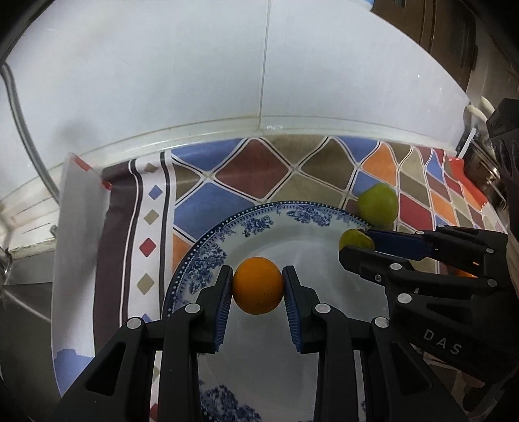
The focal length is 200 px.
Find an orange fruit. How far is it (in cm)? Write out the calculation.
Location: (256, 280)
Endpoints: (257, 256), (257, 314)
Size in pixels = 314 − 256 = 58 px
Physical size ≈ 3.3 cm
Distance = focal length × physical size ÷ size in pixels = 200 × 3.3 ÷ 58 = 11.4 cm
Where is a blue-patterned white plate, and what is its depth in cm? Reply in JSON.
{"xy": [256, 378], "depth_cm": 10.1}
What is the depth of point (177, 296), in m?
0.128
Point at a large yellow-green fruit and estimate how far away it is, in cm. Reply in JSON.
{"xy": [377, 204], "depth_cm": 17.1}
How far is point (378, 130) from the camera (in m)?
0.273
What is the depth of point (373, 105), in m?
0.236
